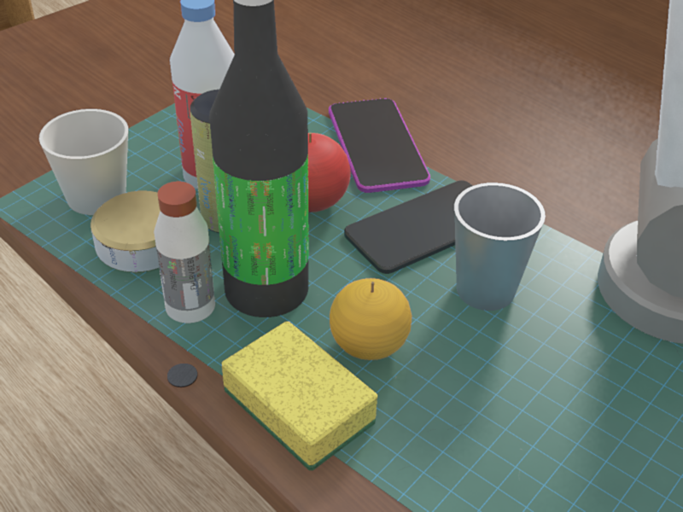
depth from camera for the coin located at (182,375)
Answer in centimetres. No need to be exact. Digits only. 76
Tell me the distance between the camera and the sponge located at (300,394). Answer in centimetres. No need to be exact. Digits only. 71
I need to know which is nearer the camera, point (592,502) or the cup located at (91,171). point (592,502)
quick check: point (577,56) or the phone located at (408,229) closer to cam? phone located at (408,229)
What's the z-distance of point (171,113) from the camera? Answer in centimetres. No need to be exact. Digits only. 105
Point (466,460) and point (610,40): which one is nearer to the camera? point (466,460)
